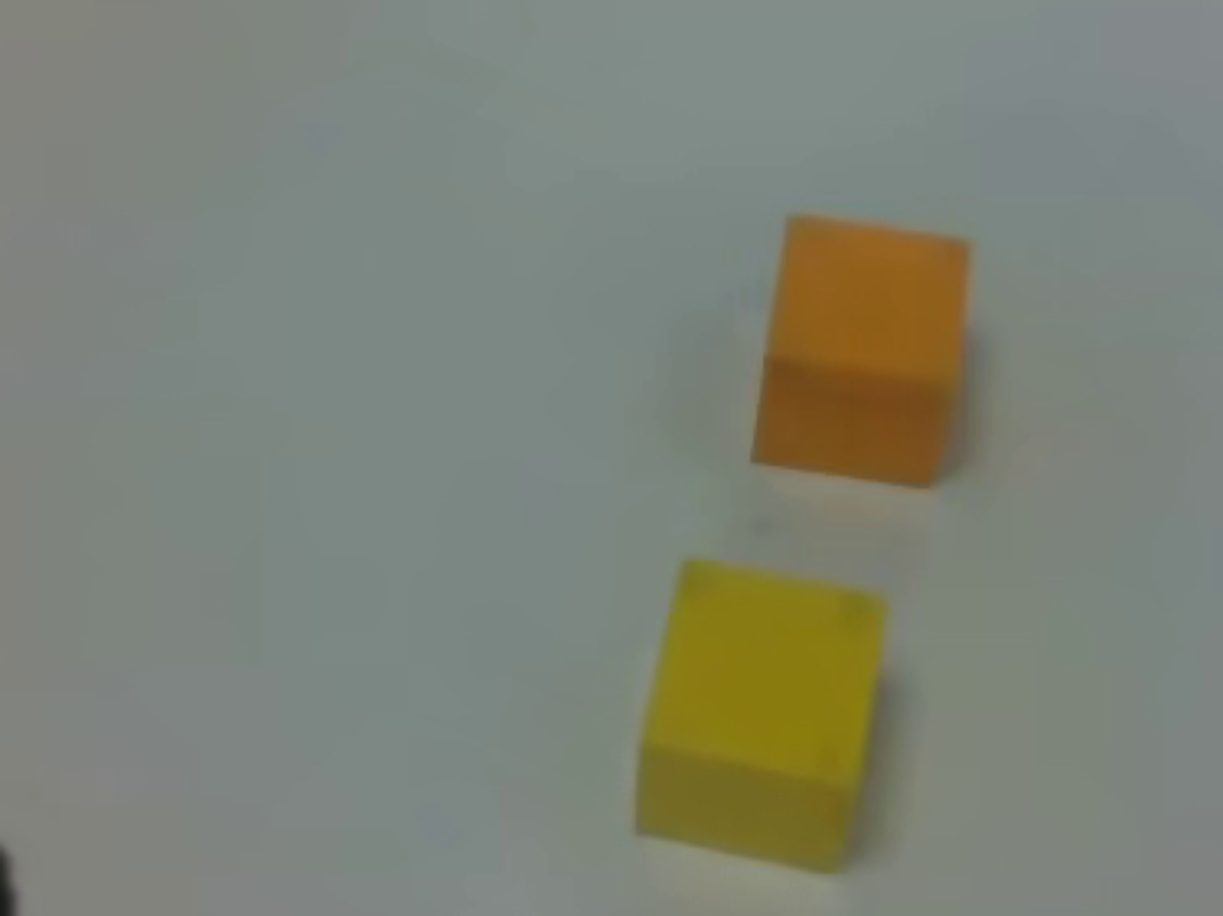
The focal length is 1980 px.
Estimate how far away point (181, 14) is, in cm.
54.2
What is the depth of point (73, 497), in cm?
43.6
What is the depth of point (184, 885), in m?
0.38
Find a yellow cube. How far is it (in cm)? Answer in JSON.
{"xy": [764, 695], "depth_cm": 36.4}
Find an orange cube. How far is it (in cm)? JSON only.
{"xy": [865, 330], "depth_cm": 41.8}
